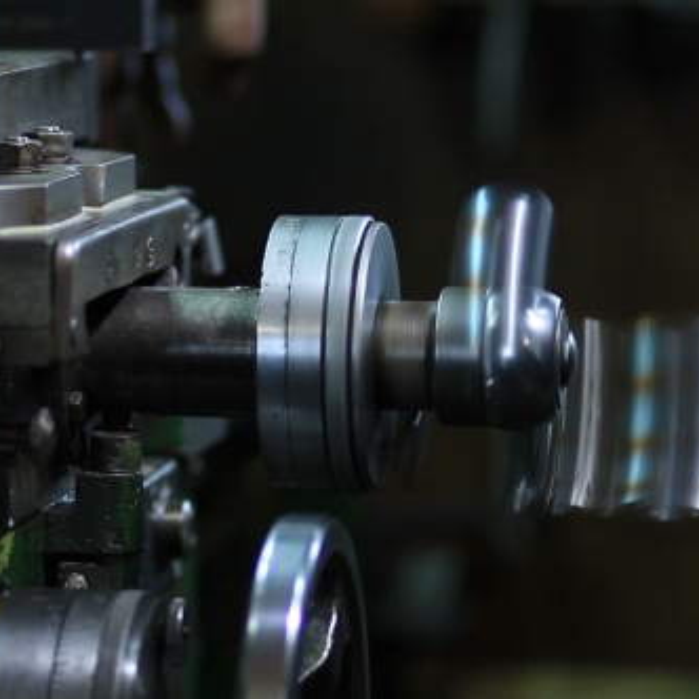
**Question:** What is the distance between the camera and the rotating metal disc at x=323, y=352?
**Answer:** 87.6 cm.

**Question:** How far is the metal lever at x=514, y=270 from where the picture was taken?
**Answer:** 89.2 cm.

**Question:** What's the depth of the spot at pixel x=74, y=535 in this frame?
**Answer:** 92.5 cm.

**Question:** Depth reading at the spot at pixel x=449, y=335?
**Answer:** 88.2 cm.

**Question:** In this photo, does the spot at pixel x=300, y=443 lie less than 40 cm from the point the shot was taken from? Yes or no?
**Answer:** No.

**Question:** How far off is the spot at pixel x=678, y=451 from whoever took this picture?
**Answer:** 91.2 cm.

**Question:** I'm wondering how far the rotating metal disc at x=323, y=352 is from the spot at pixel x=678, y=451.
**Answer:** 13.5 cm.

